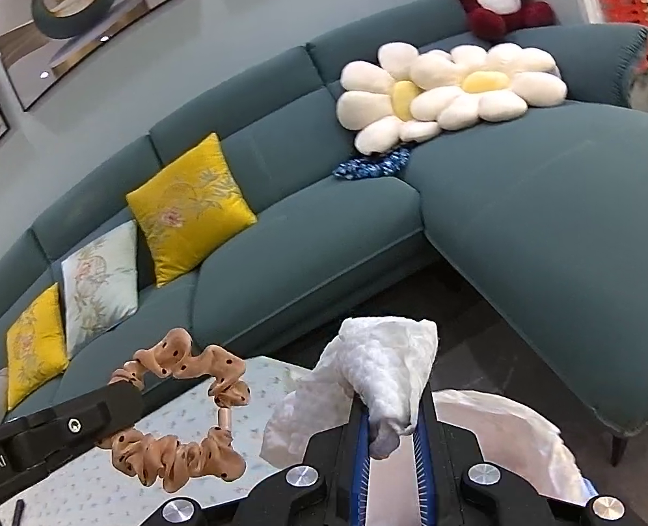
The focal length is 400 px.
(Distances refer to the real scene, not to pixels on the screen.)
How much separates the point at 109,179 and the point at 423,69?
129.2 cm

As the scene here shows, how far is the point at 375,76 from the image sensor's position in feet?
4.527

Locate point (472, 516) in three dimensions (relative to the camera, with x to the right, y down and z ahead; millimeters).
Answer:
(28, 50, 65)

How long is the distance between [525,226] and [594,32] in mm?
989

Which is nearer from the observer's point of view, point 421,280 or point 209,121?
point 421,280

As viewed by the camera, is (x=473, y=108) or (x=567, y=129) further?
(x=473, y=108)

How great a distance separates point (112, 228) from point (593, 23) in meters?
2.064

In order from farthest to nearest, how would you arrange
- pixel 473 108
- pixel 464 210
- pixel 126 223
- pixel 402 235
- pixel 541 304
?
pixel 126 223, pixel 473 108, pixel 402 235, pixel 464 210, pixel 541 304

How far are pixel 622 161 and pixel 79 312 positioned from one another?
168.2 cm

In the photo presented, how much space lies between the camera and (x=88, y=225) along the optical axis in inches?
59.44

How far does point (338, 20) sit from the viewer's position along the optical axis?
1.523 metres

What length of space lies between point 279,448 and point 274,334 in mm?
924

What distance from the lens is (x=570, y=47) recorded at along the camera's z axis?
1064mm

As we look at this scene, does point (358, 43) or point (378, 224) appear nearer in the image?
point (378, 224)

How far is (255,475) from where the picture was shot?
0.451 m

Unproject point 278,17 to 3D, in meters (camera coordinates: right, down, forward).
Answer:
(-0.234, -1.034, 1.480)

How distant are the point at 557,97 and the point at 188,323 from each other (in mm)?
1276

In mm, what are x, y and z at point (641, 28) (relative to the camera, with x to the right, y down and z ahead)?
(987, -832, 858)

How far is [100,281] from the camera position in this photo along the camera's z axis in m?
1.295

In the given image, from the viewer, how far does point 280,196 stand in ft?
4.703

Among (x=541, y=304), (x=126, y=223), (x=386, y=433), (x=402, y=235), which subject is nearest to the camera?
(x=386, y=433)

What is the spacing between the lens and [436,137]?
1238 mm

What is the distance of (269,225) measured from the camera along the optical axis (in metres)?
1.219
